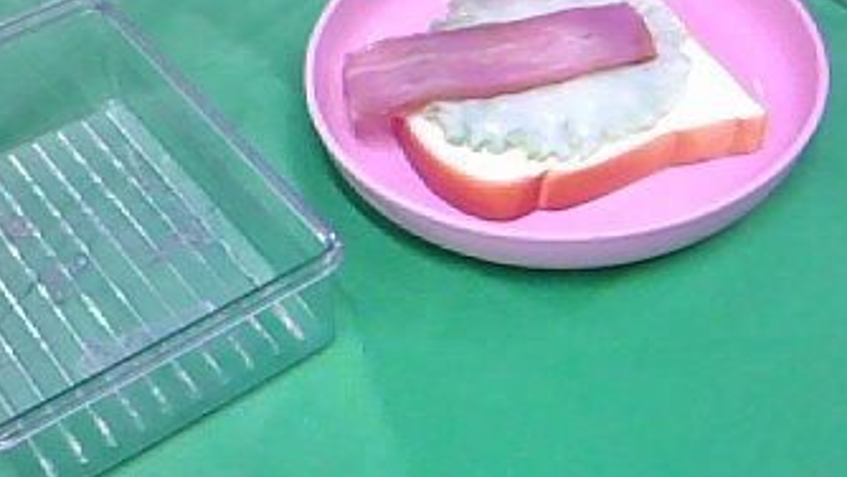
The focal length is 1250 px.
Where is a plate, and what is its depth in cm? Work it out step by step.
Pixel: (739, 11)
Endpoints: (305, 86), (827, 86)
Size in pixels = 827 − 305 = 522 px
Real size ≈ 20.8 cm
Depth = focal length × real size / size in pixels = 1250 × 20.8 / 522 = 49.8 cm
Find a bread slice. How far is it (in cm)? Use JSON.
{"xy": [716, 120], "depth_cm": 49.6}
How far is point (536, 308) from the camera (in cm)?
47.0
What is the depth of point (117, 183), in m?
0.52
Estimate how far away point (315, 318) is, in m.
0.45
